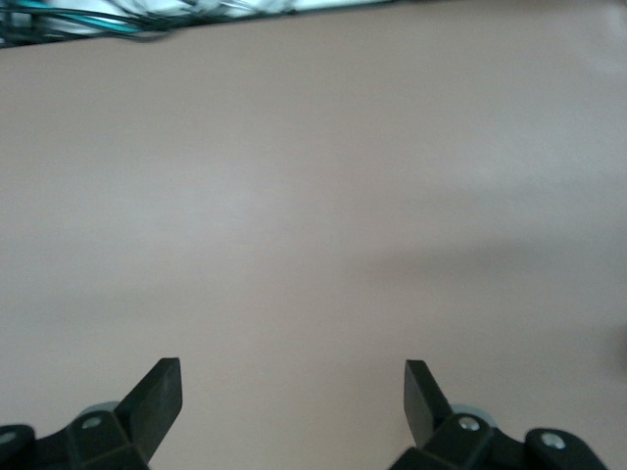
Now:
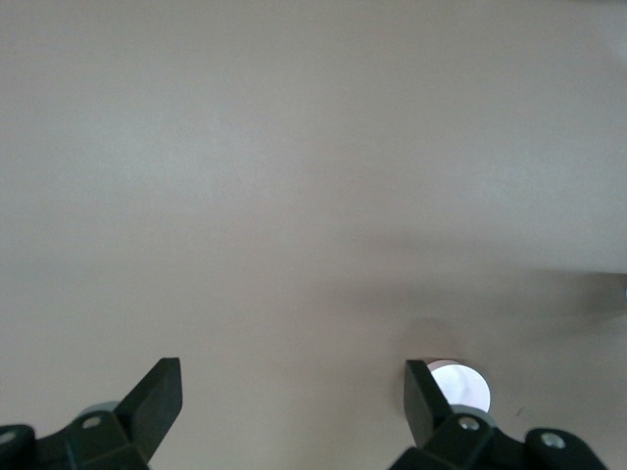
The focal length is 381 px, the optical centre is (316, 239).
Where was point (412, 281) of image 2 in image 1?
[398, 367]
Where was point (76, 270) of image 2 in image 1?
[30, 409]
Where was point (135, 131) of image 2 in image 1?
[64, 253]
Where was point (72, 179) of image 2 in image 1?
[9, 314]
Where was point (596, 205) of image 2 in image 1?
[604, 243]
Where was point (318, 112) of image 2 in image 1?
[254, 196]
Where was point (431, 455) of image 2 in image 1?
on the gripper
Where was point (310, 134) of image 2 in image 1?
[249, 223]
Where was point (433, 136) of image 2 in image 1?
[390, 199]
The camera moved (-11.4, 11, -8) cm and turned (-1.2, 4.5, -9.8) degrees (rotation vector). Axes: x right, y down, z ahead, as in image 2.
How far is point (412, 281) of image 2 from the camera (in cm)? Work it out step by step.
Match in image 1: (398, 367)
Lens distortion: small
Corrected for the turn = (398, 367) rotated by (1.2, -4.5, 9.8) degrees = (345, 366)
Disparity in y = 366 − 281 = 85 px
Pixels from centre = 366 − 239 = 127 px
Depth = (focal length × move down − pixels from centre × move ahead) / disparity = (381 × 11 − 127 × (-8)) / 85 = (4191 − (-1016)) / 85 = 5207 / 85 = 61.3 cm
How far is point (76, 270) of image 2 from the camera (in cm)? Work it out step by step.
Match in image 1: (30, 409)
Lens distortion: small
Corrected for the turn = (30, 409) rotated by (1.2, -4.5, 9.8) degrees = (-44, 354)
Disparity in x = -44 − 76 = -120 px
Pixels from centre = -44 − 316 = -360 px
Depth = (focal length × move right − pixels from centre × move ahead) / disparity = (381 × (-11.4) − (-360) × (-8)) / (-120) = (-4343.4 − 2880) / (-120) = -7223.4 / (-120) = 60.2 cm
